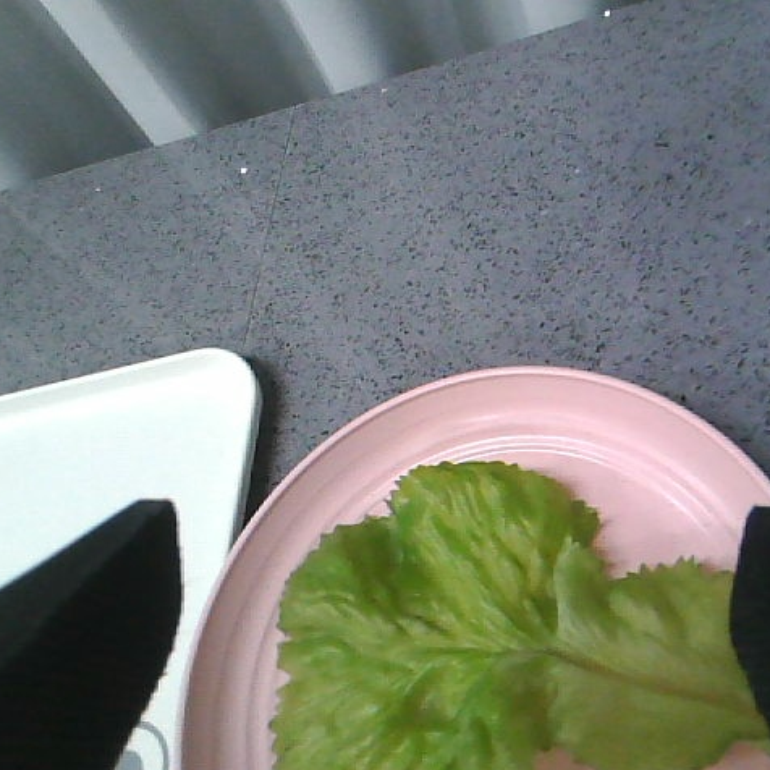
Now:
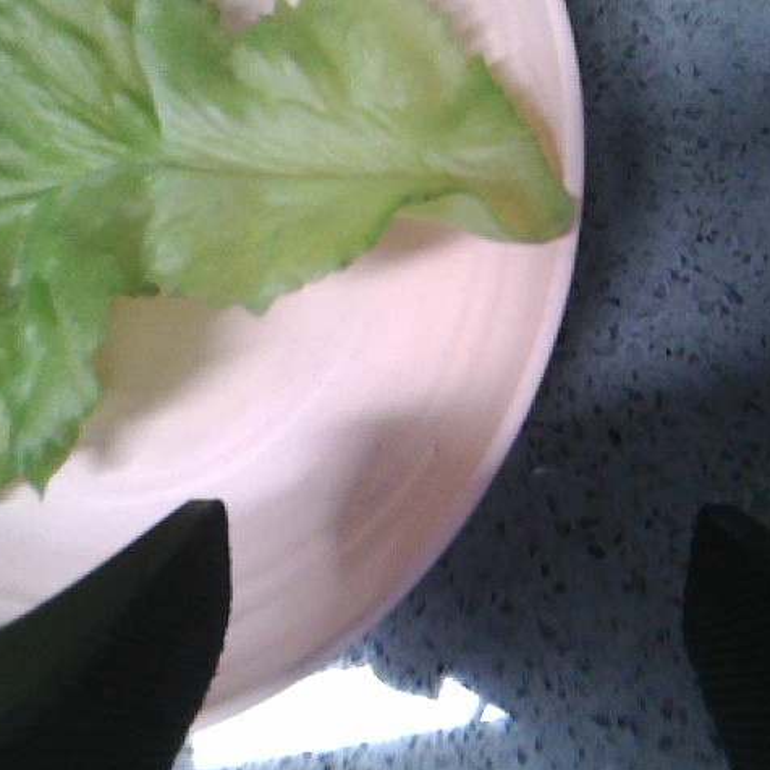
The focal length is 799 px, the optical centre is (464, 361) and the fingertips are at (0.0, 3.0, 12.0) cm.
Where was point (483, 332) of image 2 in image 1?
out of view
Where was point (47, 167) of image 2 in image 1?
[471, 635]
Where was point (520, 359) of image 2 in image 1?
out of view
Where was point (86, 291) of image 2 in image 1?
[519, 742]
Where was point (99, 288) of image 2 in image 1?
[526, 742]
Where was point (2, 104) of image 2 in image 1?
[449, 585]
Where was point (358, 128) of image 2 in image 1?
[692, 662]
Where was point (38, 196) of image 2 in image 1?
[462, 653]
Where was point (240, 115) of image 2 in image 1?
[611, 635]
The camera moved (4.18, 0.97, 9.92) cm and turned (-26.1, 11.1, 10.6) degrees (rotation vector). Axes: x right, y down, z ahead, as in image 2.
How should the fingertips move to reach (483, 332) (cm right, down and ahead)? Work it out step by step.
Match in image 1: out of view, so can't triangulate
Depth by eye: about 14.7 cm
Right of the camera = (x - centre x) * depth / focal length = (483 - 464) * 14.7 / 799 = 0.3 cm
Down from the camera = (y - centre y) * depth / focal length = (332 - 361) * 14.7 / 799 = -0.5 cm
From the fingertips = (right, down, depth) - fingertips = (0.3, -0.5, 14.7) - (0.0, 3.0, 12.0) = (0.3, -3.5, 2.7) cm
Between the fingers? no
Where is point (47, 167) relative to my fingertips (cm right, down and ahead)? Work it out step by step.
Match in image 1: (471, 635)
Lens distortion: small
Corrected for the turn = (471, 635) rotated by (26.1, -11.1, -10.6) degrees = (332, 271)
Disparity in x = 332 - 47 = 285 px
Pixels from centre = 332 - 464 = -132 px
Depth = (focal length * move right - pixels from centre * move ahead) / disparity = (799 * 4.18 - (-132) * 9.92) / 285 = (3339.82 - (-1309.44)) / 285 = 4649.26 / 285 = 16.3 cm
Right of the camera = (x - centre x) * depth / focal length = (47 - 464) * 16.3 / 799 = -8.5 cm
Down from the camera = (y - centre y) * depth / focal length = (167 - 361) * 16.3 / 799 = -4.0 cm
From the fingertips = (right, down, depth) - fingertips = (-8.5, -4.0, 16.3) - (0.0, 3.0, 12.0) = (-8.5, -7.0, 4.3) cm
Between the fingers? no
